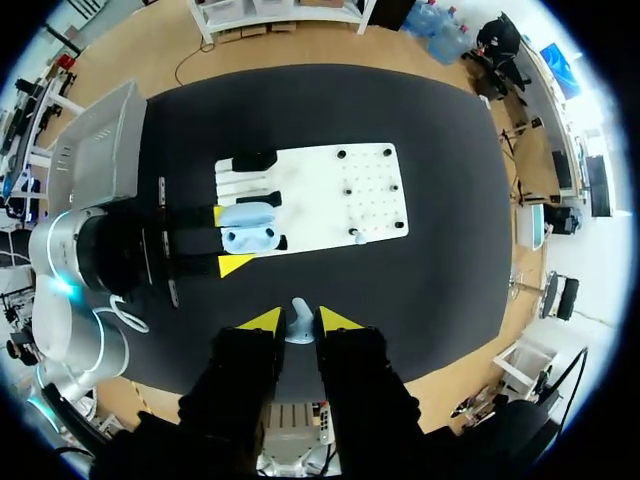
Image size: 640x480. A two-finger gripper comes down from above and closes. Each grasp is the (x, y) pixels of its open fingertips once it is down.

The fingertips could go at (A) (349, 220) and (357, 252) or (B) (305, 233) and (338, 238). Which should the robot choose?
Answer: A

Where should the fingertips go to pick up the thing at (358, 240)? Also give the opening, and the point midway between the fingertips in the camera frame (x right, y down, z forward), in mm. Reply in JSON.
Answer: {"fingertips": [[344, 235], [366, 234]], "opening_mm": 35, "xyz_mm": [72, 3, 310]}

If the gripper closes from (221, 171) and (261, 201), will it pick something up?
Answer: No

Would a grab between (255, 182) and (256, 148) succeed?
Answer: Yes

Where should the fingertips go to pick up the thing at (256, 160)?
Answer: [[255, 150], [256, 180]]

